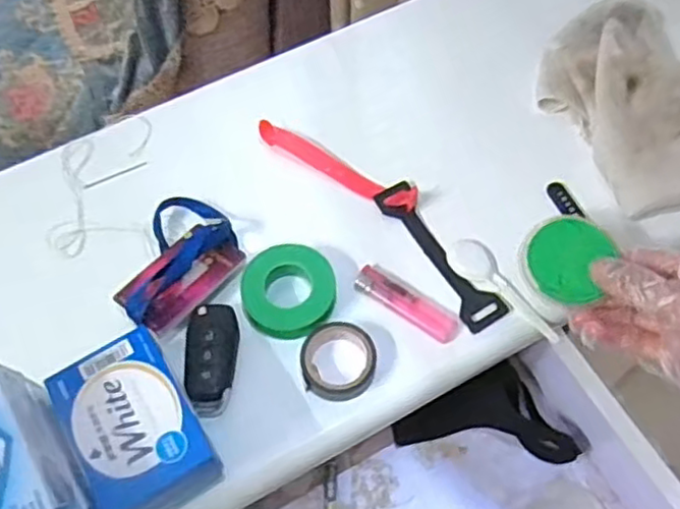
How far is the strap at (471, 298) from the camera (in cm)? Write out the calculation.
Edge pixels: (385, 188), (493, 324)
Actual size across the view ≈ 12.9 cm
Size in pixels = √((493 − 385)² + (324 − 188)²) = 174 px
Focal length ≈ 680 px
Depth = focal length × actual size ÷ size in pixels = 680 × 12.9 ÷ 174 = 50.4 cm
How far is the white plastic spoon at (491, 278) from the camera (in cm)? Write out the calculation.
Edge pixels: (447, 252), (558, 334)
Actual size across the view ≈ 10.1 cm
Size in pixels = √((558 − 447)² + (334 − 252)²) = 138 px
Depth = focal length × actual size ÷ size in pixels = 680 × 10.1 ÷ 138 = 49.8 cm
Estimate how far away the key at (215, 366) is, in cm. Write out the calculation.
Edge pixels: (215, 303), (206, 416)
Actual size across the view ≈ 7.7 cm
Size in pixels = √((215 − 206)² + (416 − 303)²) = 113 px
Depth = focal length × actual size ÷ size in pixels = 680 × 7.7 ÷ 113 = 46.3 cm
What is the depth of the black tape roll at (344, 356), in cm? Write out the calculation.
Edge pixels: (338, 322), (338, 400)
Actual size across the view ≈ 5.4 cm
Size in pixels = 400 − 322 = 78 px
Depth = focal length × actual size ÷ size in pixels = 680 × 5.4 ÷ 78 = 47.1 cm
